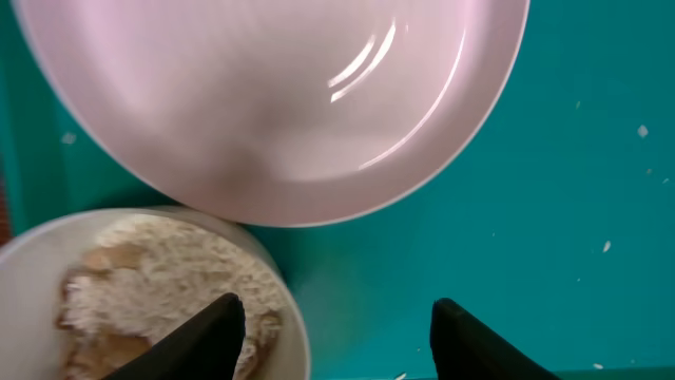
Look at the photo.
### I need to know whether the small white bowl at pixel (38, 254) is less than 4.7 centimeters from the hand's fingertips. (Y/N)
N.

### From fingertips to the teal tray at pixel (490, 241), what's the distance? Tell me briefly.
The separation between the fingertips and the teal tray at pixel (490, 241) measures 11.8 centimeters.

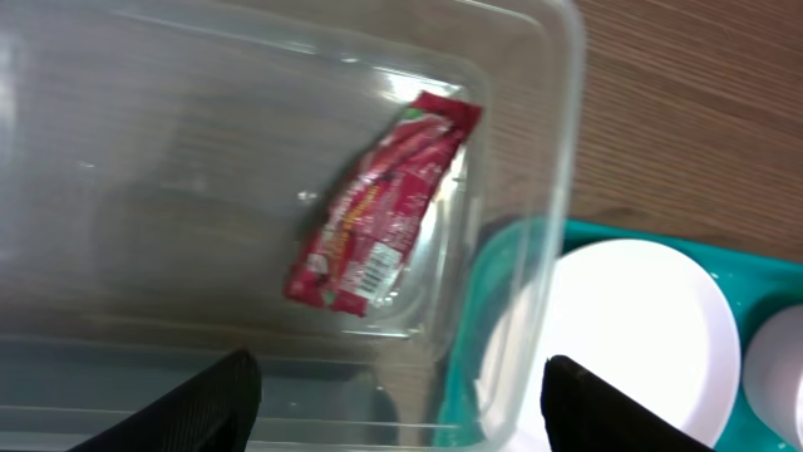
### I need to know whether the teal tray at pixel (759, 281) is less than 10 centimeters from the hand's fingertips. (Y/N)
N.

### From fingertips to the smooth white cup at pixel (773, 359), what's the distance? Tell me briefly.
The separation between the fingertips and the smooth white cup at pixel (773, 359) measures 31.7 centimeters.

